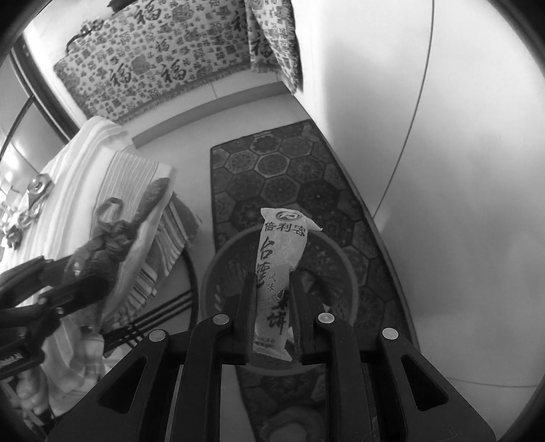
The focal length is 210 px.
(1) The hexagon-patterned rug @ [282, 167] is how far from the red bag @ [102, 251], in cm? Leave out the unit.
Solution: 70.0
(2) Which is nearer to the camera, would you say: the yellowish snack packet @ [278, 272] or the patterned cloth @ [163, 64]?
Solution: yellowish snack packet
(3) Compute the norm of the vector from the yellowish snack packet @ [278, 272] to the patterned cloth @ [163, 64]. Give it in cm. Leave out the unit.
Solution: 102.9
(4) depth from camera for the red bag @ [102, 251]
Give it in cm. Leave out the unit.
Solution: 9.7
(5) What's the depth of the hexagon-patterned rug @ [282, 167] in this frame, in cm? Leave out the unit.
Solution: 74.2
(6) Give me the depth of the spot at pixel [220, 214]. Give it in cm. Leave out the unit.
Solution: 69.0
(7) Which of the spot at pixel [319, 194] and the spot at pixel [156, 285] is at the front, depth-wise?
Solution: spot at pixel [156, 285]
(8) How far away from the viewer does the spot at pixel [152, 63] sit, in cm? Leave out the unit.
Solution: 60.8
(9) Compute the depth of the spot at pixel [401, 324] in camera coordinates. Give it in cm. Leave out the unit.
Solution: 43.9
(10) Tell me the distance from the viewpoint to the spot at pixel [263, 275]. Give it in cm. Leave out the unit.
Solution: 10.8
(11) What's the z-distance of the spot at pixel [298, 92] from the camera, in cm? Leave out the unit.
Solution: 71.4
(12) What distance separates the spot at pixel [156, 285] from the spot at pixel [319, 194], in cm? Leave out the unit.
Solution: 53.7
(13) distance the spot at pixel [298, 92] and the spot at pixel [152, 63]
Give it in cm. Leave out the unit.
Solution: 67.3
